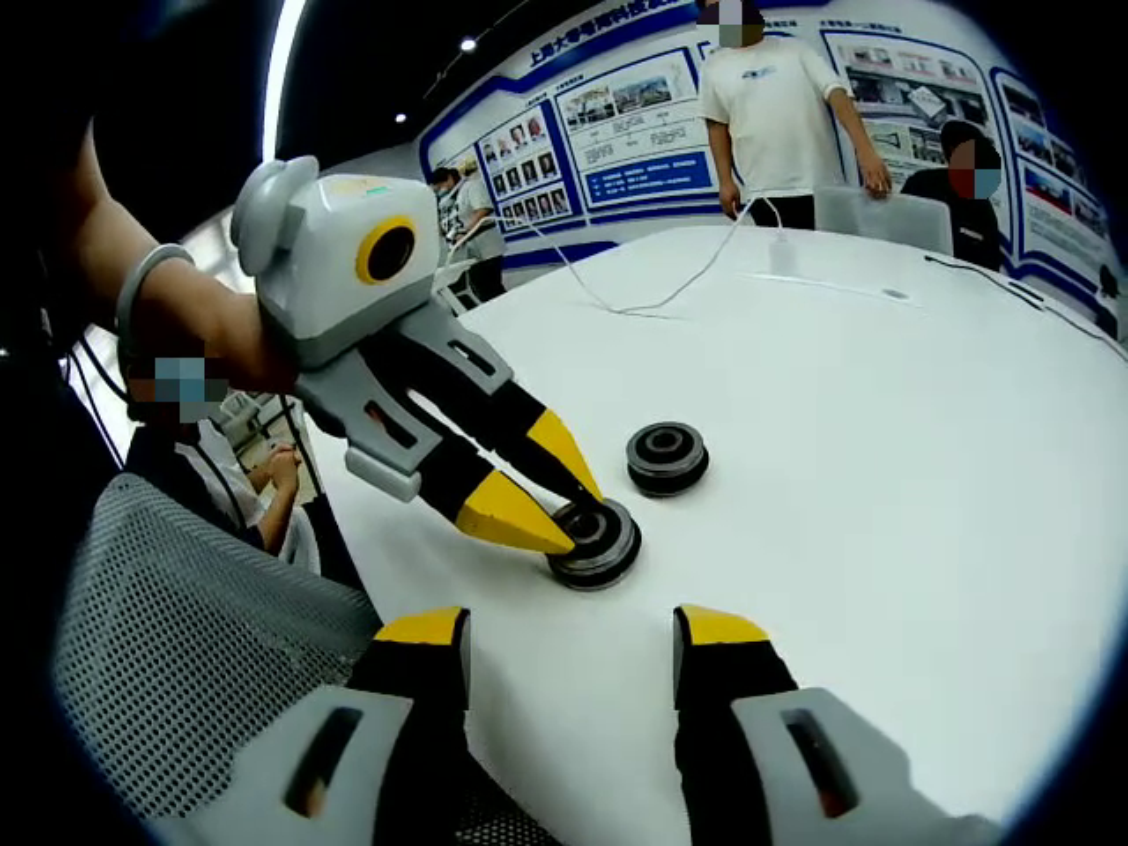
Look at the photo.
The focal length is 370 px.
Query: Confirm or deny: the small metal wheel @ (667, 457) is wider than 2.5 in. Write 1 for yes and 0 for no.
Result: 0
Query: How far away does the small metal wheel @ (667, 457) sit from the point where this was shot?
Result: I'd say 18.6 cm.
